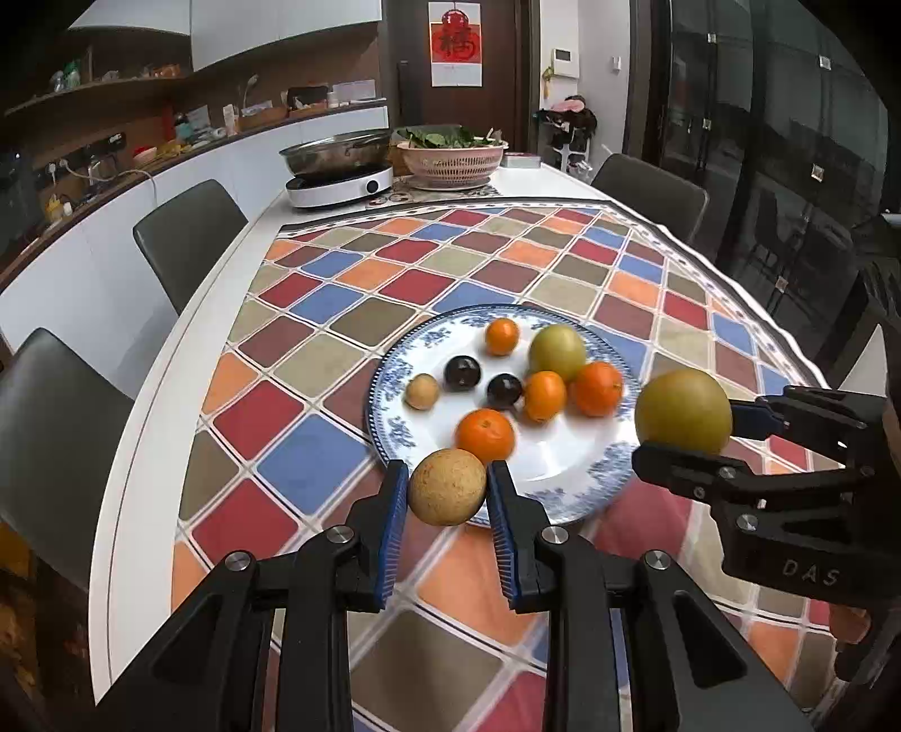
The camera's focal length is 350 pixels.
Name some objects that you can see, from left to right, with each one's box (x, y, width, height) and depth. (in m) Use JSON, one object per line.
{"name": "dark gray chair", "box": [133, 180, 114, 134], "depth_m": 0.565}
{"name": "metal frying pan", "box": [280, 128, 111, 53], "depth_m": 0.556}
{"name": "white induction cooker", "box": [286, 164, 108, 44], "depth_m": 0.592}
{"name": "blue and white plate", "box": [367, 304, 273, 220], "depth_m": 0.221}
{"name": "pink plastic basket", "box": [397, 141, 111, 43], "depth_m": 0.600}
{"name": "green leafy vegetable", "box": [397, 127, 106, 22], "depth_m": 0.693}
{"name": "dark purple grape", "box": [444, 356, 37, 35], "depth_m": 0.258}
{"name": "orange tangerine", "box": [455, 408, 60, 57], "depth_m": 0.206}
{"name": "dark purple grape", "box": [487, 373, 36, 36], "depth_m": 0.244}
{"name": "orange tangerine", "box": [570, 361, 53, 56], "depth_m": 0.229}
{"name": "dark gray chair", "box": [592, 154, 117, 90], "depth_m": 0.593}

